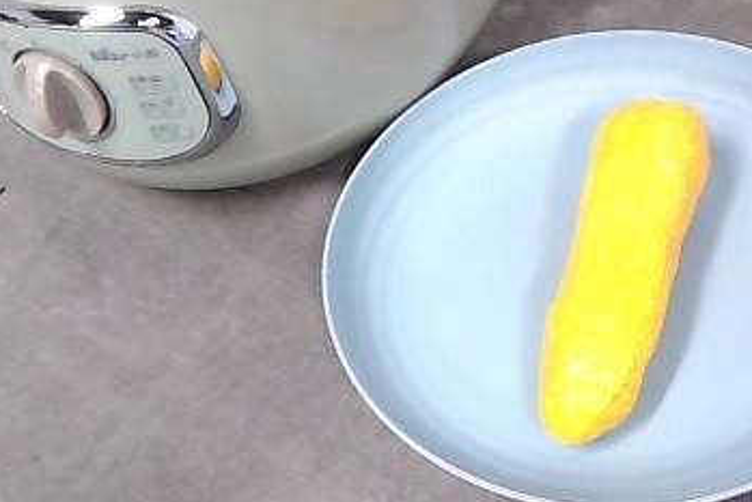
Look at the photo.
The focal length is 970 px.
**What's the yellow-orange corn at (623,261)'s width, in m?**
0.035m

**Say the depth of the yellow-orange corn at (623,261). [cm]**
Maybe 32.6cm.

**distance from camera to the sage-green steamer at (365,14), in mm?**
346mm or so.

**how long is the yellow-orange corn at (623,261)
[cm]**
About 12.9cm, I think.

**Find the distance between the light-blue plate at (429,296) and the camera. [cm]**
Roughly 37.5cm from the viewpoint.

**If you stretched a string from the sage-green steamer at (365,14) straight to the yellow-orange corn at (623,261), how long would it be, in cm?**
Looks like 12.6cm.

